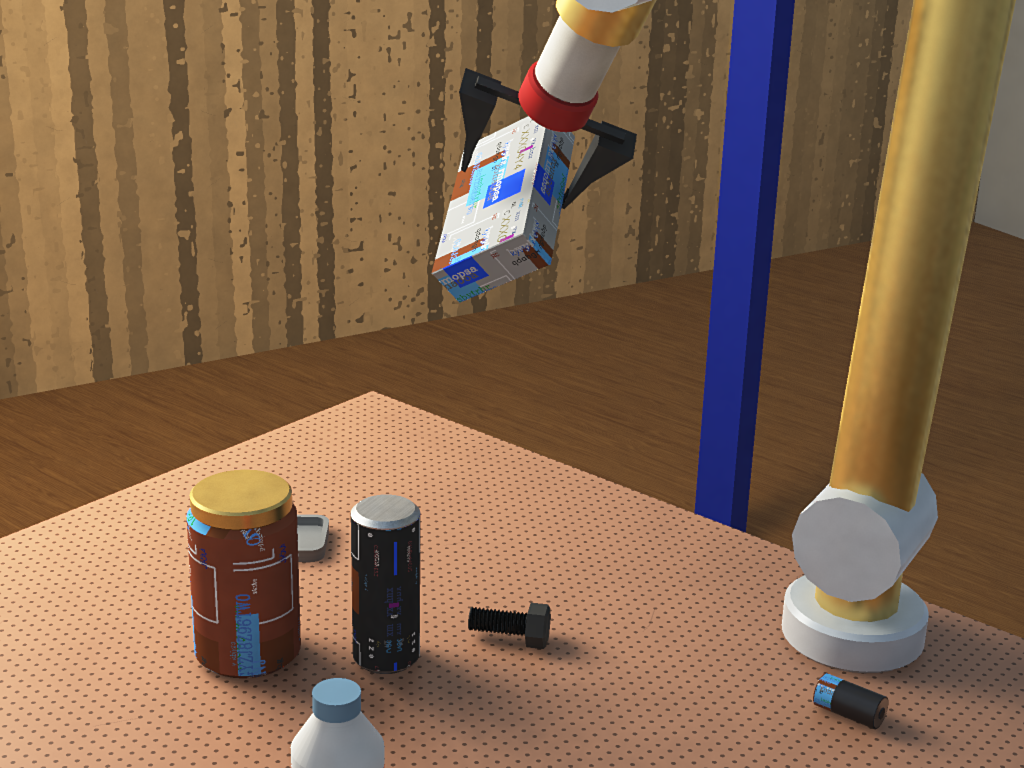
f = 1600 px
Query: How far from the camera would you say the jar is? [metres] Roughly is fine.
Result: The jar is at a depth of 1.2 m.
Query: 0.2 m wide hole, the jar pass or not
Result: yes
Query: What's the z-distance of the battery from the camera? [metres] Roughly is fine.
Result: Relative to the camera, the battery sits at a depth of 1.2 m.
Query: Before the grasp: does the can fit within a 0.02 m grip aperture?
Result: no
